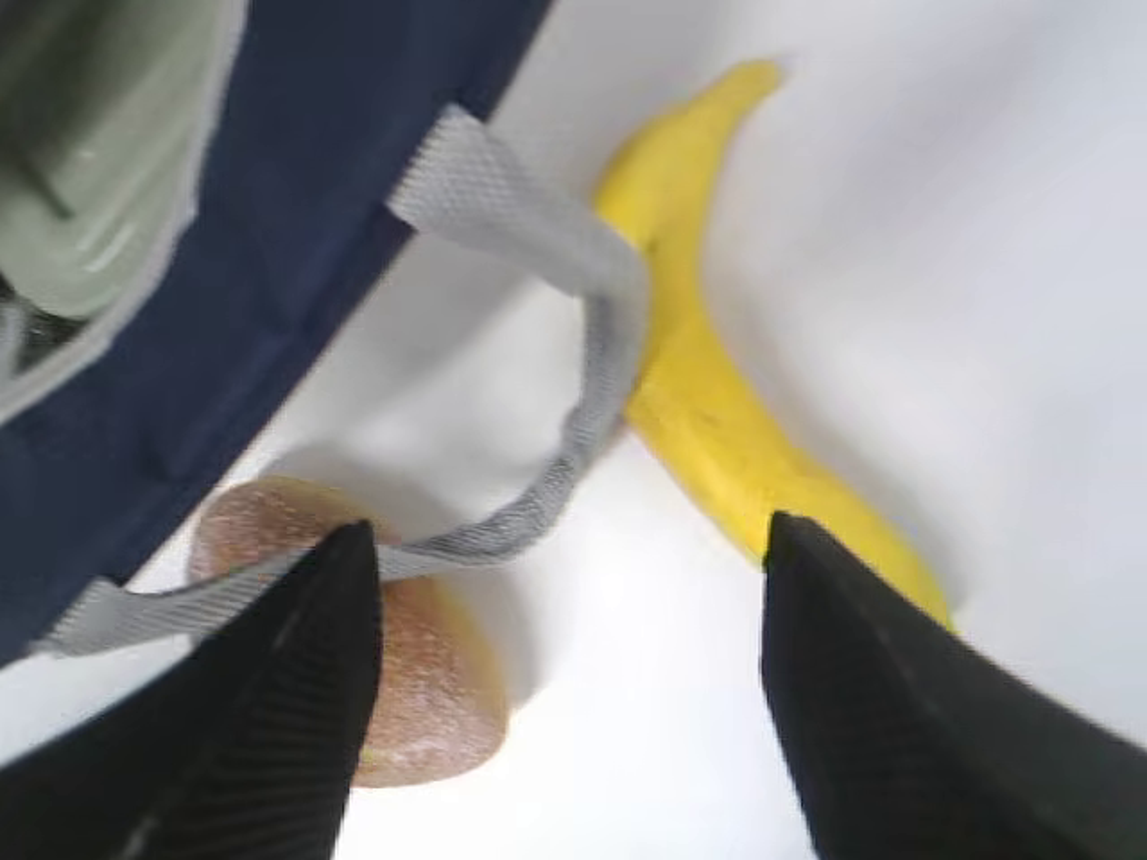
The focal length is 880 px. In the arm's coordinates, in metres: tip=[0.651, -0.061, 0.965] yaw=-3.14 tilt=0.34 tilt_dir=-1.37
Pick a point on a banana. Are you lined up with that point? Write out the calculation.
Banana: at (694, 411)
Where the gripper would land: (596, 426)
Error right in the picture ≈ 0.029 m
Error up in the picture ≈ 0.008 m
Picture right, in the arm's axes = (cos(yaw), sin(yaw)) = (cos(-3.14), sin(-3.14)) = (-1.000, -0.002)
Picture up, in the arm's axes = (-sin(yaw), cos(yaw)) = (0.002, -1.000)
Move = error right × picture right + error up × picture up = 0.029 × (-1.000, -0.002) + 0.008 × (0.002, -1.000) = (-0.029, -0.008) m
Target = tip + move = (0.651, -0.061) + (-0.029, -0.008) = (0.622, -0.069) m
Length of the move = √((-0.029)² + (-0.008)²) = 0.030 m
Lined up (within 0.02 m)? 0.030 ≥ 0.02, so no
